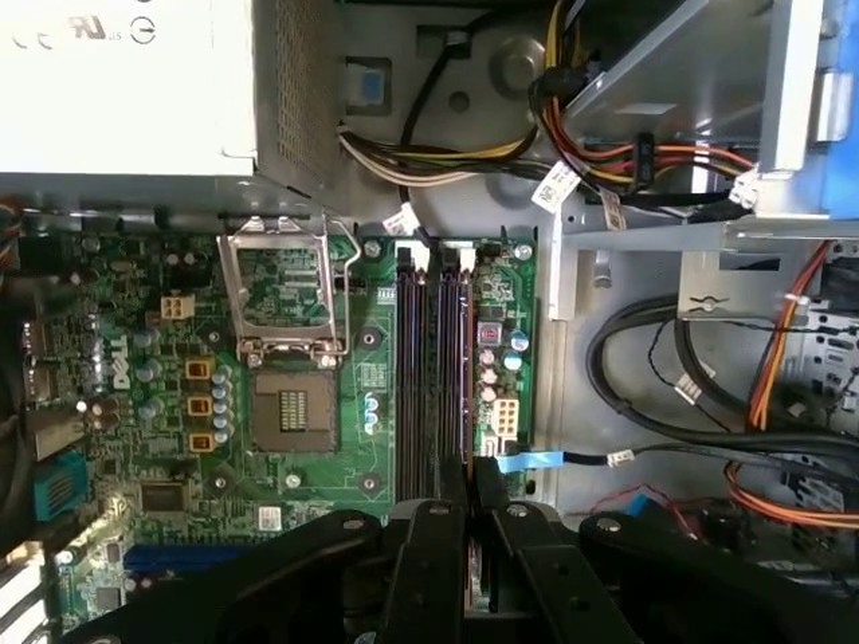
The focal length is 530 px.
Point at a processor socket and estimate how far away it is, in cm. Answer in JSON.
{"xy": [289, 417], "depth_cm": 26.4}
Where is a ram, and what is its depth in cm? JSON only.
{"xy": [469, 389], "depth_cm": 26.4}
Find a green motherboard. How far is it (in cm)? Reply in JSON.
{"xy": [324, 470], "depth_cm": 27.0}
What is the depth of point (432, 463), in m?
0.265
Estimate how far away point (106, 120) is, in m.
0.107
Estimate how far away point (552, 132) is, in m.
0.208
